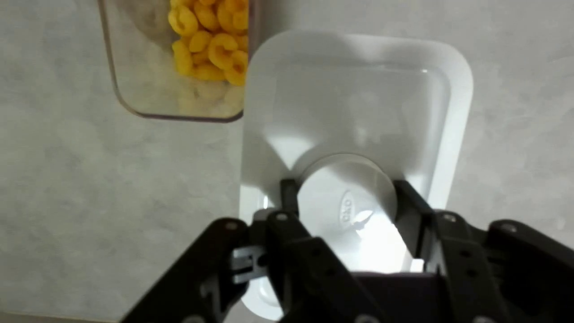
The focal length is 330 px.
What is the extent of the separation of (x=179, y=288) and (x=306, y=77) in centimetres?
11.4

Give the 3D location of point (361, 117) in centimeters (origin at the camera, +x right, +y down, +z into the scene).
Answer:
(3.8, -2.4, 17.2)

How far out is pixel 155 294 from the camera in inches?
3.33

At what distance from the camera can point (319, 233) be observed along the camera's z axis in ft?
0.57

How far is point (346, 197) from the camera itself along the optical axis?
0.556ft

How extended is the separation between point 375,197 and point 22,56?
1.424ft

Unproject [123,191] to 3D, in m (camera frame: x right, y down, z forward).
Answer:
(-0.225, 0.039, 0.450)

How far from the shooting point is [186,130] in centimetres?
41.1

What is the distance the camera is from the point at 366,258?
18.6 centimetres

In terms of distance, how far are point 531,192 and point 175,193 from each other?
1.548 ft

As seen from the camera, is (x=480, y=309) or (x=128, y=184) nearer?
(x=480, y=309)

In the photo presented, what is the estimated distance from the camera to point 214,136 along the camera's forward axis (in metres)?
0.41

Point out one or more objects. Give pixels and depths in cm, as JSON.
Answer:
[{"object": "container", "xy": [148, 80], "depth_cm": 38.7}]

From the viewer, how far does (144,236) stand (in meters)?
0.48

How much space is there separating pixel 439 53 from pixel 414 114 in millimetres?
31

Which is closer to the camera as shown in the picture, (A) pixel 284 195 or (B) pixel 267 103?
(A) pixel 284 195

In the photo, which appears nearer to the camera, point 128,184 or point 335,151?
point 335,151

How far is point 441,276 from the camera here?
0.306 ft
